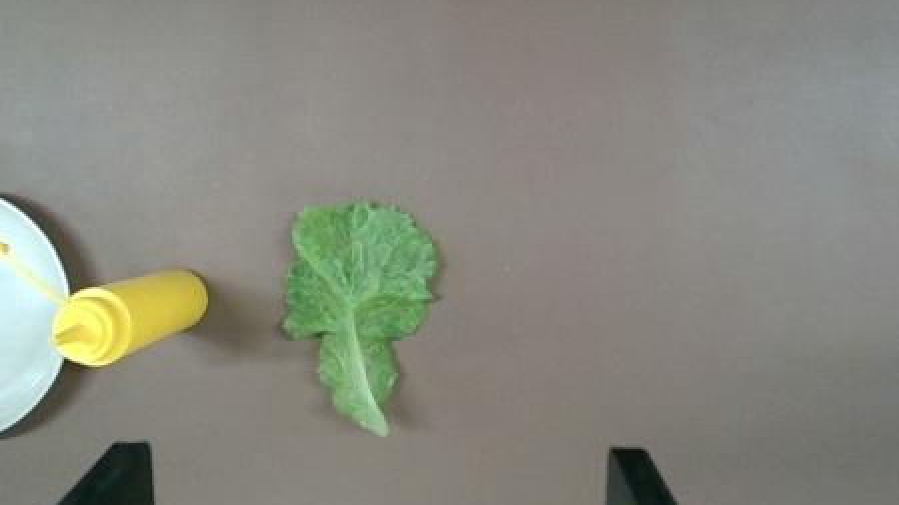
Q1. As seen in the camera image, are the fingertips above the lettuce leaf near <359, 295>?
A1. no

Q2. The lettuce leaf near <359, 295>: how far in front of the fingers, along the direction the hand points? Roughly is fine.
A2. 16 in

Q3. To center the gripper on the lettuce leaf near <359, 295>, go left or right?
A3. left

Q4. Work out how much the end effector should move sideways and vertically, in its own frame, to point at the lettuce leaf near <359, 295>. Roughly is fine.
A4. left: 2 in; down: 3 in

